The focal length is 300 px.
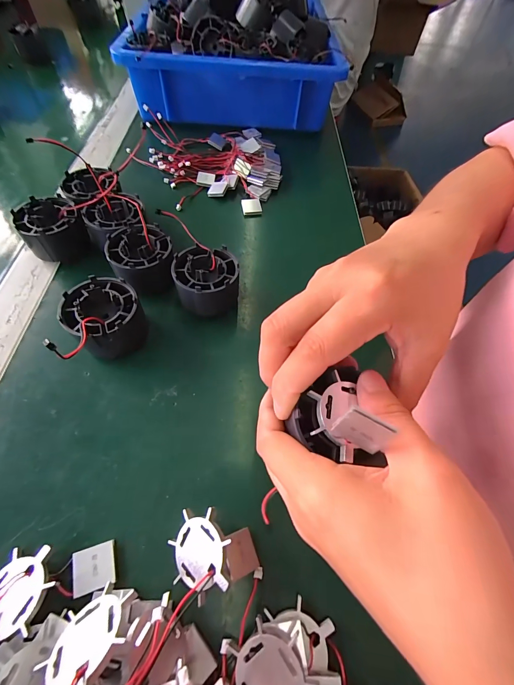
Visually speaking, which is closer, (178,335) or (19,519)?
(19,519)

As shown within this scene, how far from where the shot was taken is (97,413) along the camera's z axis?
21.0 cm

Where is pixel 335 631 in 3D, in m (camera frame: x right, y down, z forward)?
(0.040, 0.147, 0.154)

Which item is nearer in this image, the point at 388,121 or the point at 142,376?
the point at 142,376

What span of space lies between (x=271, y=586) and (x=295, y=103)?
0.508 metres

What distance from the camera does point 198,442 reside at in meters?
0.205

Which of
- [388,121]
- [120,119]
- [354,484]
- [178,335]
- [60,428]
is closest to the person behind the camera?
[354,484]

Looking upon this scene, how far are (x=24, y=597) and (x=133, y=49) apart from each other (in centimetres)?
51.7

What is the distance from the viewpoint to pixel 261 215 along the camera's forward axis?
33.8 cm

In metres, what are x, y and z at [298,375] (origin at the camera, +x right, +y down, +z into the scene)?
(0.019, 0.015, 0.141)

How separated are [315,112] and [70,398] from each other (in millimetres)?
453

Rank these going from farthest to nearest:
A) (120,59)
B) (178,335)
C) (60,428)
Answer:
(120,59) → (178,335) → (60,428)

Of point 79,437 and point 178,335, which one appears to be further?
point 178,335

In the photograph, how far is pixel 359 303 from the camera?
0.133 meters

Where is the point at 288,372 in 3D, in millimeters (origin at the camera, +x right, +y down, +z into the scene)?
(15, 14, 143)

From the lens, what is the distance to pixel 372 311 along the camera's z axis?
133 millimetres

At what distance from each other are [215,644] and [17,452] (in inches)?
6.42

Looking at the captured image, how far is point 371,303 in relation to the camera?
0.132 metres

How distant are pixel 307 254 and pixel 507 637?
11.22 inches

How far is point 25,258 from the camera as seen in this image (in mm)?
278

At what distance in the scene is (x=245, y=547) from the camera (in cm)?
16.9

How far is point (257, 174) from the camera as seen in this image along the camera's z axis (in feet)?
1.175

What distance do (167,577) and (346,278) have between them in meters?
0.182
